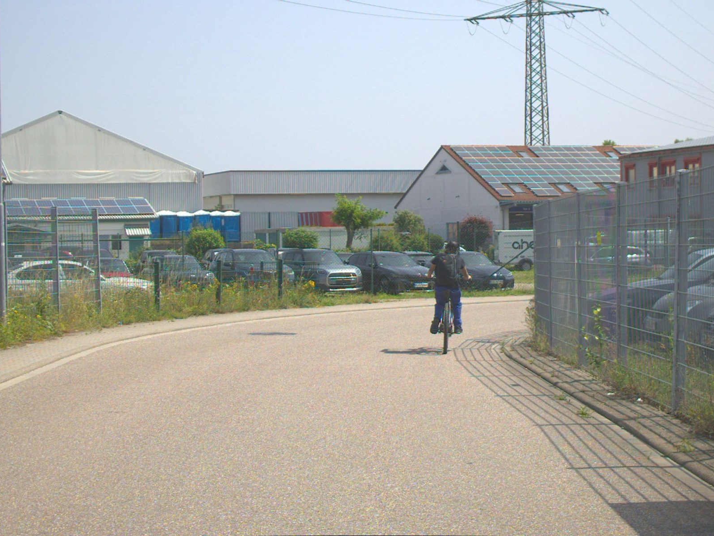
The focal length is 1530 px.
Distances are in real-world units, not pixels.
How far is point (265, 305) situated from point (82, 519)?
24.7 meters

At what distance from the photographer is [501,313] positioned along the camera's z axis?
1312 inches

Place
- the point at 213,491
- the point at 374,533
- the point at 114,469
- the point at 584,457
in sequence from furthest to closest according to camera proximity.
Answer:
1. the point at 584,457
2. the point at 114,469
3. the point at 213,491
4. the point at 374,533

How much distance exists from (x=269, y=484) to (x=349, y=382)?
23.7ft

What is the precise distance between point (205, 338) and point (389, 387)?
8637 millimetres

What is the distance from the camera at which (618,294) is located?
16315 millimetres

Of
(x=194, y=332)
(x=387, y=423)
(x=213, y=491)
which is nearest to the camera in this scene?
(x=213, y=491)

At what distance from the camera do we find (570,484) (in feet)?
31.9

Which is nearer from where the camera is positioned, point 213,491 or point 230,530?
point 230,530

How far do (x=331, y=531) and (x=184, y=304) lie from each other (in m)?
22.6

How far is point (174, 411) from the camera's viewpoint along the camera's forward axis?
13.7 m

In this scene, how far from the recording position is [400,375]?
17723mm

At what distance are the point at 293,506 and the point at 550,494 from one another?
1.62 metres

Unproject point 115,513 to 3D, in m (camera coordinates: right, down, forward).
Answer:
(-1.33, 1.34, 8.42)

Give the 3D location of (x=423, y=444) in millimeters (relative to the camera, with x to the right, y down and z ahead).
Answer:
(503, 1334, 11638)

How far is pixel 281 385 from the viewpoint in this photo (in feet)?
53.4

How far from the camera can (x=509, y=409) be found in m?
14.0

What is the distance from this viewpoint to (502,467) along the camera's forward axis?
10.5 metres

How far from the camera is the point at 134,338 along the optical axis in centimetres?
2408

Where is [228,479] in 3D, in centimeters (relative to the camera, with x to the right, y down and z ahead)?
(-82, 134, 975)

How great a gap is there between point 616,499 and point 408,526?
1560mm

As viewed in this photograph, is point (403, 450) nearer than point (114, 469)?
No
